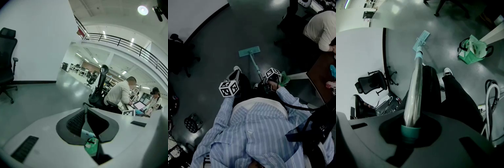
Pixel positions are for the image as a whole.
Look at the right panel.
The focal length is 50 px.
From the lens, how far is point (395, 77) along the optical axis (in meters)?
1.059

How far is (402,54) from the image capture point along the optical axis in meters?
0.714

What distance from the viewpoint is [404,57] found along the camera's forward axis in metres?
0.721

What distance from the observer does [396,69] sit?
0.933 m

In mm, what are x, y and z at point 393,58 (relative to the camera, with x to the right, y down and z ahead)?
(-535, -529, 842)

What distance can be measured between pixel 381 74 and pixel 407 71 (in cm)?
51.1

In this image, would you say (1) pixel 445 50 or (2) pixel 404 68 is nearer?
(1) pixel 445 50

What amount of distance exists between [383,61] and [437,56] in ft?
3.762

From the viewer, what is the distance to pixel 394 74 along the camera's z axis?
1.025 metres

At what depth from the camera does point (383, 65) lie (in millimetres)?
962

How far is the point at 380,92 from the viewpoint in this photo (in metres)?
1.131

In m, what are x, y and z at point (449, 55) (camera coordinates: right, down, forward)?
(0.330, -0.304, 0.459)

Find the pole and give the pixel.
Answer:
(414,88)

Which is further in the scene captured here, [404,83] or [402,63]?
[404,83]

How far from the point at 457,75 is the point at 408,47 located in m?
0.742

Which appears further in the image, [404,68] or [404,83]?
[404,83]

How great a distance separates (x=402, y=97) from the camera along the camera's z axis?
4.257 ft

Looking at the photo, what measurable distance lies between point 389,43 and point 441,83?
120.8cm
